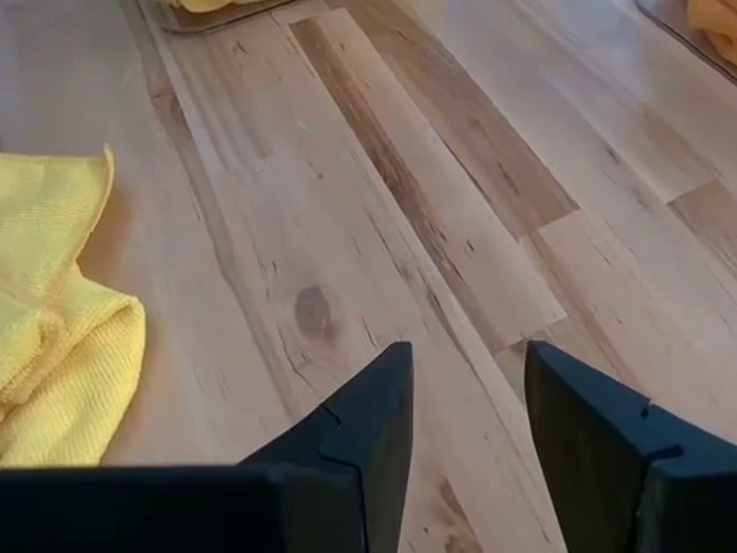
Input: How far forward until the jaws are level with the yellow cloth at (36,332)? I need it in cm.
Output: approx. 8.5 centimeters
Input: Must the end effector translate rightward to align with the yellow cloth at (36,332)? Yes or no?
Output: no
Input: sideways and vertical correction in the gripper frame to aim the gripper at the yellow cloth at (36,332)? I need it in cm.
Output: 17.1 centimeters left, 3.6 centimeters down
